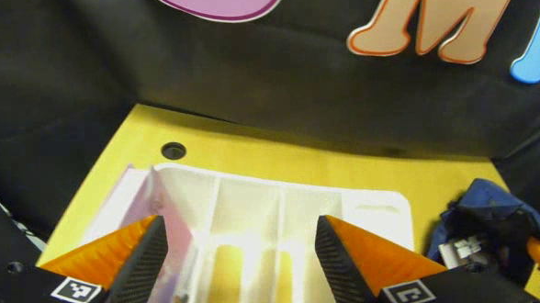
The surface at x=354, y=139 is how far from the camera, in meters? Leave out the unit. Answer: 0.691
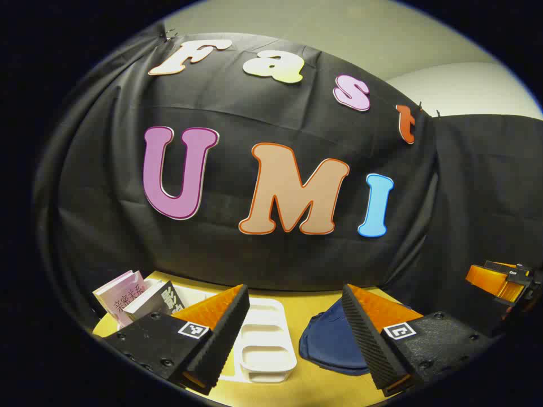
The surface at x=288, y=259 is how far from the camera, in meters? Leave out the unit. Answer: 0.613
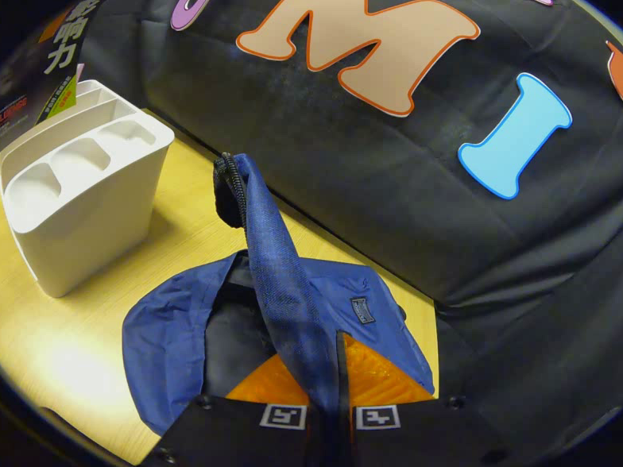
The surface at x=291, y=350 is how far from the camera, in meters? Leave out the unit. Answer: 0.106
